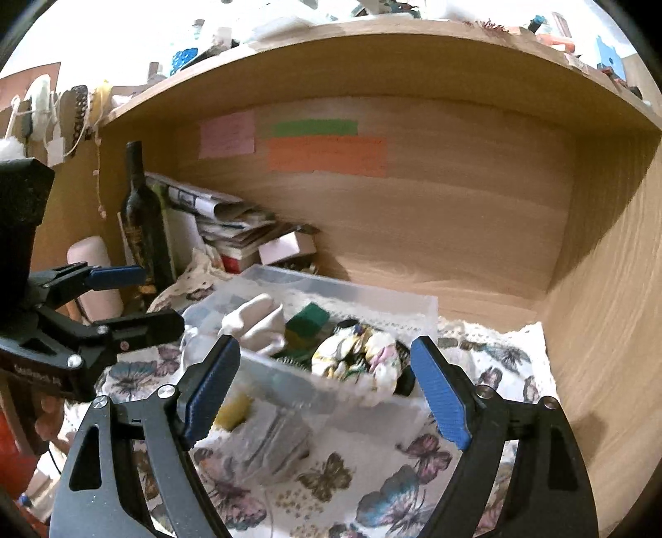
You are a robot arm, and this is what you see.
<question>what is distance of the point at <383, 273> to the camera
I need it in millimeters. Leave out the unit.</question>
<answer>439</answer>
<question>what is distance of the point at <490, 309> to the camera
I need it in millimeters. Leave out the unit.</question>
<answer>385</answer>
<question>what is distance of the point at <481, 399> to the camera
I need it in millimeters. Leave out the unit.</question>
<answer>65</answer>
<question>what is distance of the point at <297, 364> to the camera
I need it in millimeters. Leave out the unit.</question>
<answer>258</answer>
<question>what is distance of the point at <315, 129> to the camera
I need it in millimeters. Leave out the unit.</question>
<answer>373</answer>
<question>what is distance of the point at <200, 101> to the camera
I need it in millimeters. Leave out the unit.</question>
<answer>286</answer>
